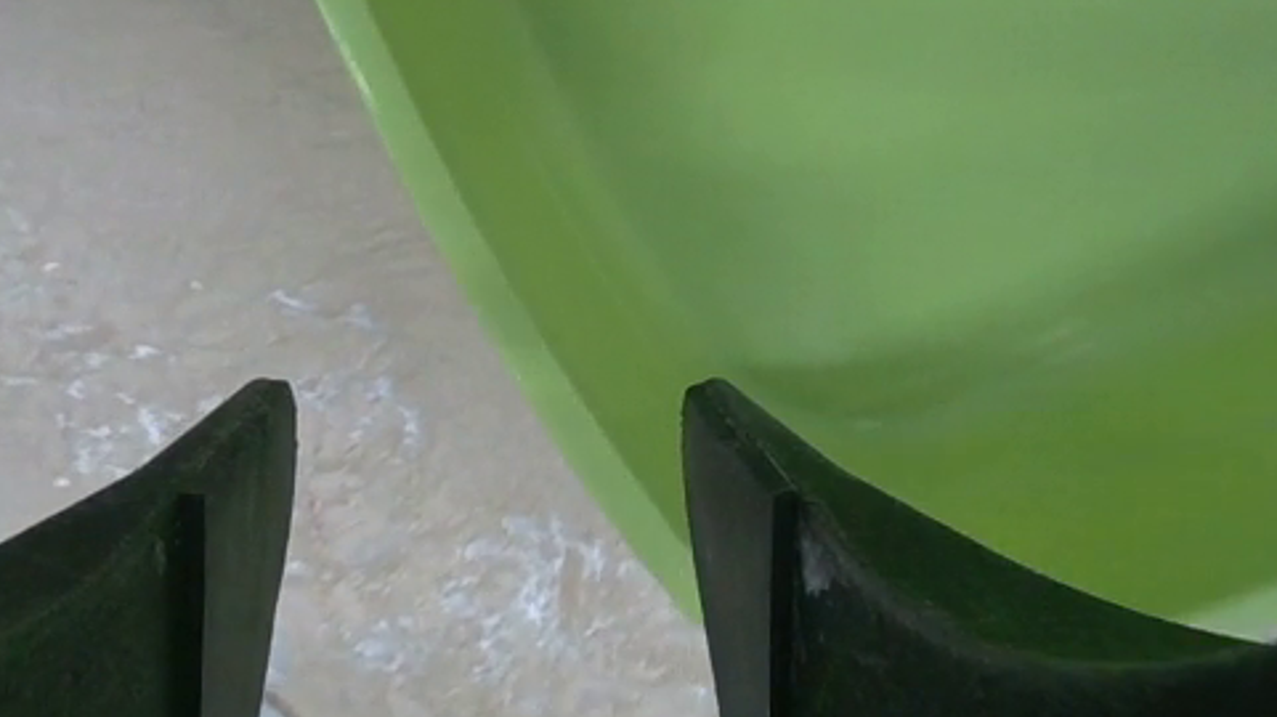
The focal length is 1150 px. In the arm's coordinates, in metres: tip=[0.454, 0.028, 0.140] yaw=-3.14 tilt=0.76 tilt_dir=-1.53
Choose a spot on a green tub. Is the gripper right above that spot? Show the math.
Green tub: at (946, 27)
Going straight down, the gripper lands at: (500, 337)
Error right in the image: about 0.096 m
Error up in the image: about 0.057 m
Image right, in the arm's axes = (cos(yaw), sin(yaw)) = (cos(-3.14), sin(-3.14)) = (-1.000, -0.002)
Image up, in the arm's axes = (-sin(yaw), cos(yaw)) = (0.002, -1.000)
Move = error right * image right + error up * image up = 0.096 * (-1.000, -0.002) + 0.057 * (0.002, -1.000) = (-0.096, -0.057) m
Goal = tip + move = (0.454, 0.028) + (-0.096, -0.057) = (0.358, -0.029) m
Distance to move = sqrt((-0.096)^2 + (-0.057)^2) = 0.112 m
Lined up (within 0.02 m)? 0.112 >= 0.02, so no
